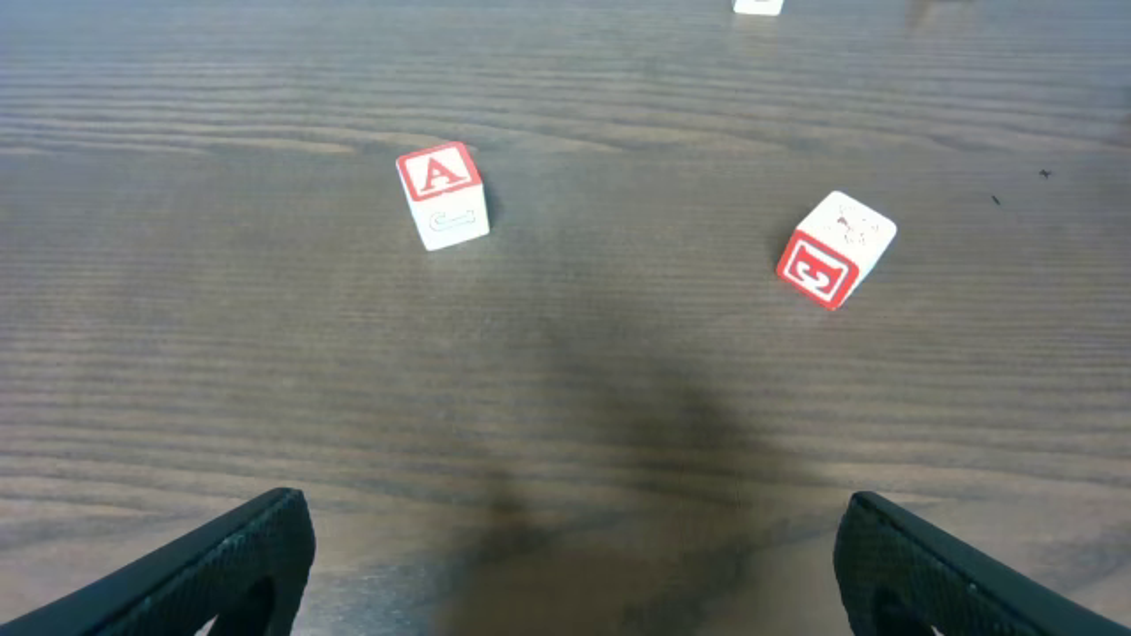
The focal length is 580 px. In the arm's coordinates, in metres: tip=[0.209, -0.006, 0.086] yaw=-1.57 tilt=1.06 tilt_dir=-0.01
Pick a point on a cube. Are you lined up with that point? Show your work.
Cube: at (842, 237)
Spot straight below the gripper: (561, 610)
Error right in the picture ≈ 0.107 m
Error up in the picture ≈ 0.126 m
Picture right, in the arm's axes = (cos(yaw), sin(yaw)) = (cos(-1.57), sin(-1.57)) = (0.001, -1.000)
Picture up, in the arm's axes = (-sin(yaw), cos(yaw)) = (1.000, 0.001)
Move = error right · picture right + error up · picture up = 0.107 · (0.001, -1.000) + 0.126 · (1.000, 0.001) = (0.126, -0.107) m
New position = tip + move = (0.209, -0.006) + (0.126, -0.107) = (0.335, -0.113) m
Distance to move = √(0.126² + (-0.107)²) = 0.165 m
Lined up (within 0.02 m)? 0.165 ≥ 0.02, so no
